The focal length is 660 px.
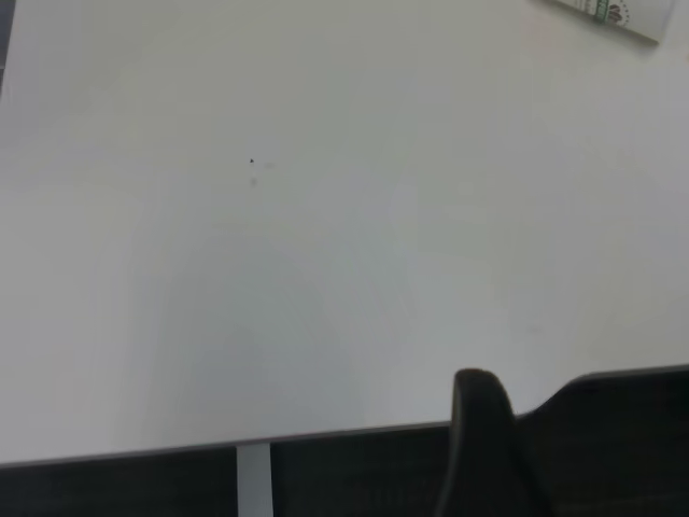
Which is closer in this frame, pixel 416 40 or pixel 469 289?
pixel 469 289

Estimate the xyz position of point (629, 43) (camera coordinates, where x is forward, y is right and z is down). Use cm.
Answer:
(61.9, 25.8, -20.7)

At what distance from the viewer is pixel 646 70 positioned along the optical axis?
606 mm

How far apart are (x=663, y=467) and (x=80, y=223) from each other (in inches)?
43.97

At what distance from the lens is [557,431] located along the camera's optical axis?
1.235 m

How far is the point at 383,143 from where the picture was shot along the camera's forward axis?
1.876 feet

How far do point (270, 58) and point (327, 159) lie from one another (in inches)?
4.85

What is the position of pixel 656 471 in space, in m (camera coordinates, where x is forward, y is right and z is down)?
(1.215, 0.555, 0.374)

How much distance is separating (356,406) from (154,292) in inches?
7.10

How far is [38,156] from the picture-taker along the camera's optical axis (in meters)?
0.565

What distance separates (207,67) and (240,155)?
10.3 centimetres

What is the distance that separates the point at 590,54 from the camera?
0.614 m

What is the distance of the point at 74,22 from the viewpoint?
629 mm

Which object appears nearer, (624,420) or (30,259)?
(30,259)

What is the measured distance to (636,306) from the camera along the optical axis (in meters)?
0.509

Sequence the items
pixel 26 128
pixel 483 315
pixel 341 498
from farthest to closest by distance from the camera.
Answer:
pixel 341 498, pixel 26 128, pixel 483 315

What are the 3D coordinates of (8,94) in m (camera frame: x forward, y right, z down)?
(0.593, -0.306, -0.153)

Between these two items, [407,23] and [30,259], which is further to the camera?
[407,23]

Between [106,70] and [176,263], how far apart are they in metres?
0.211

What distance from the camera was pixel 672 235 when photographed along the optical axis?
0.535 meters

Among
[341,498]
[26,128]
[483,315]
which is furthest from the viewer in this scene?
[341,498]

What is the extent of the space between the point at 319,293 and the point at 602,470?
91.7cm

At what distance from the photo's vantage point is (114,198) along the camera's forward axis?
0.548 m
